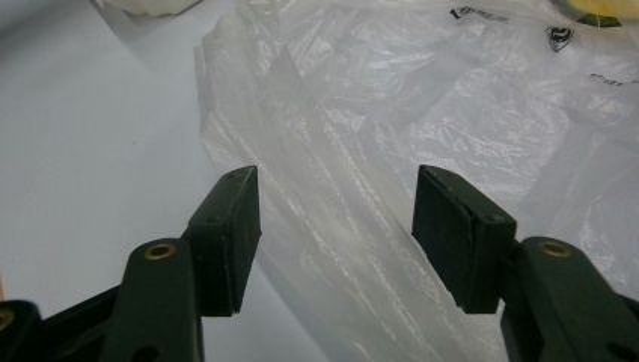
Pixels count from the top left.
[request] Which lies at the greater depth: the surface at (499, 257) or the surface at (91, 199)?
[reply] It would be the surface at (91, 199).
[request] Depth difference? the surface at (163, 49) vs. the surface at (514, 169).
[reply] The surface at (163, 49) is 0.111 meters farther back.
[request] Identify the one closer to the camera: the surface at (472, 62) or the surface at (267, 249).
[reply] The surface at (267, 249).
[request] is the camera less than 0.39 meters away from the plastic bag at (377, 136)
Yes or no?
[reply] Yes.
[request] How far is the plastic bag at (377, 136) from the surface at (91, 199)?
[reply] Straight line: 0.180 meters.
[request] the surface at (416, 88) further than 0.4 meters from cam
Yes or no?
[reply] No.
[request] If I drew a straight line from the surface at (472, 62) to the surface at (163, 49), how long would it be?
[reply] roughly 0.234 meters
